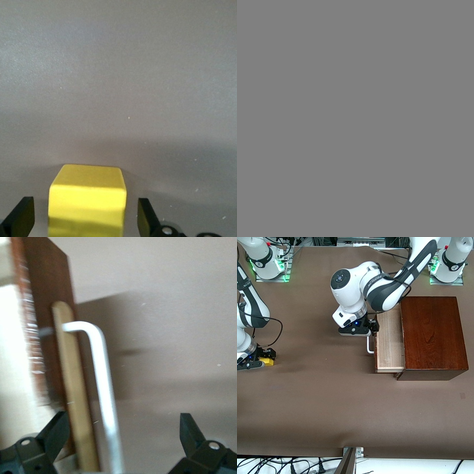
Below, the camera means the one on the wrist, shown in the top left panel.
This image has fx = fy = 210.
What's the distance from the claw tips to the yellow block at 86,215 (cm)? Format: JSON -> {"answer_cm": 2.5}
